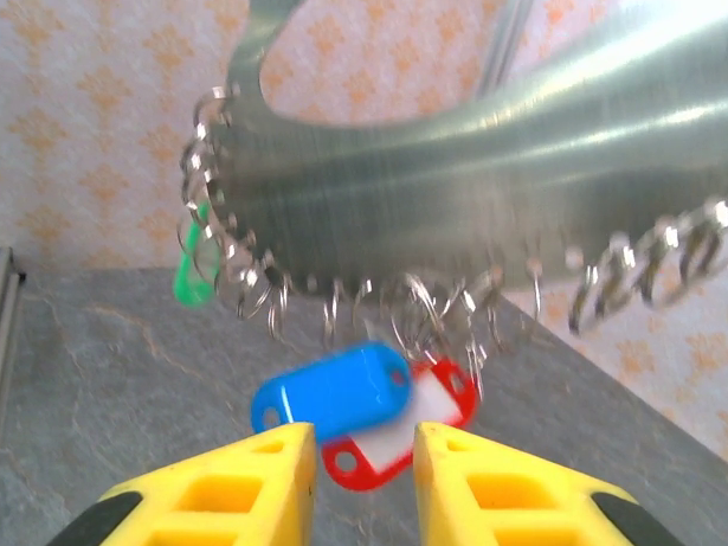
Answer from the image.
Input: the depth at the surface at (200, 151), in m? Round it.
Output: The camera is 0.16m from the surface at (200, 151).
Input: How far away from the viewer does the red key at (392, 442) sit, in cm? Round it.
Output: That's 13cm.
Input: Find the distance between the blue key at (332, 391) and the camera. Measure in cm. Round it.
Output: Its depth is about 13cm.
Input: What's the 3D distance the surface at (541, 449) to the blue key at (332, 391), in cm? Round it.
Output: Close to 44cm.
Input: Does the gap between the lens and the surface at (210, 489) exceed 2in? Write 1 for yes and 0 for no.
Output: 1
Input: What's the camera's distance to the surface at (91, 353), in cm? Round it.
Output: Roughly 47cm from the viewpoint.
